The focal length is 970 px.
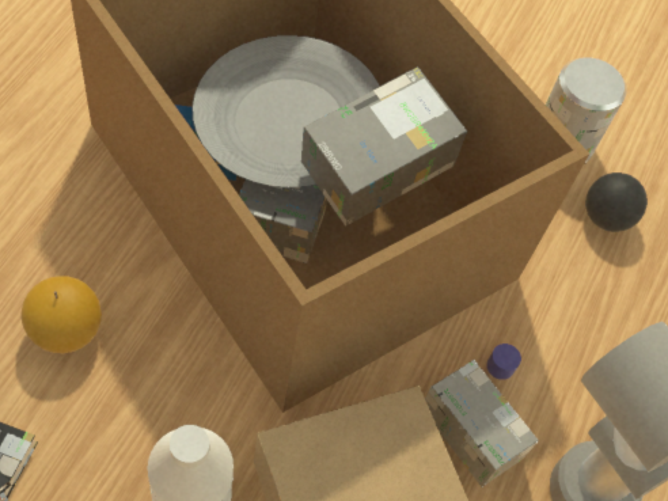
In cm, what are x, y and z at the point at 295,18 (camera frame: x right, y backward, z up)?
(-4.5, -113.3, 26.7)

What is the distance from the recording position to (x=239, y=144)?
100.5cm

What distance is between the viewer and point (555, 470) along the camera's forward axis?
35.78 inches

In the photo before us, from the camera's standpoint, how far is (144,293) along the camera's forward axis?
98.0 cm

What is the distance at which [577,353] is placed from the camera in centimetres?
100.2

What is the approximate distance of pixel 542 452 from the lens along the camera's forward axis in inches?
36.97

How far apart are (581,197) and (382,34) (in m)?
0.292

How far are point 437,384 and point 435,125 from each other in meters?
0.243

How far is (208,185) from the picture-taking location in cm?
81.3

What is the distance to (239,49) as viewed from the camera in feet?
3.437

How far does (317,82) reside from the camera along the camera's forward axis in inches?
41.48

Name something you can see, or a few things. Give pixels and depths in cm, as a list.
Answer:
- ball (617, 201): 103.8 cm
- can (587, 99): 103.7 cm
- cylinder (504, 361): 96.0 cm

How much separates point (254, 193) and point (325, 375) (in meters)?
0.201

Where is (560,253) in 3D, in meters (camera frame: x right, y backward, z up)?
(0.248, -1.065, -0.003)

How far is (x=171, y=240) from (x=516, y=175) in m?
0.355
